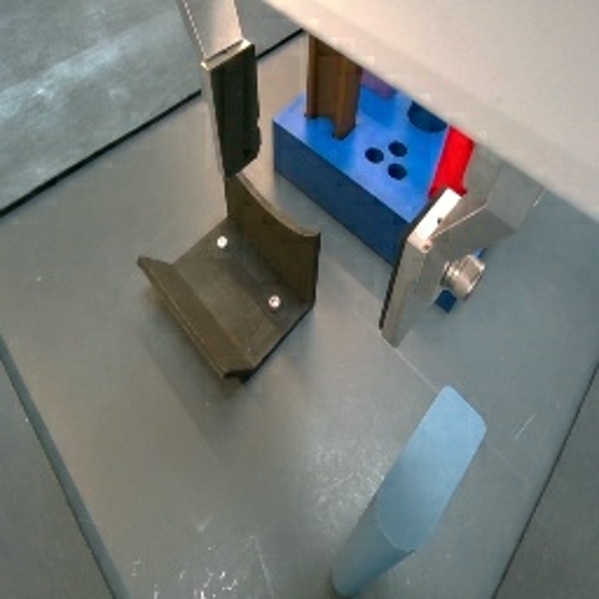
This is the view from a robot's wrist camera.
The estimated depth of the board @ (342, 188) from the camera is thirty-six centimetres.
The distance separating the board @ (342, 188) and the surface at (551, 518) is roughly twenty-six centimetres.
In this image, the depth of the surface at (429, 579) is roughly twenty-five centimetres.
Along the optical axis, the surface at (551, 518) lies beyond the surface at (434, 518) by thirteen centimetres.
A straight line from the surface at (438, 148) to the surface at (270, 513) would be thirty centimetres long.
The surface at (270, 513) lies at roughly twenty-six centimetres from the camera.
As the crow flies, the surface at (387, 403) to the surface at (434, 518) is eighteen centimetres.
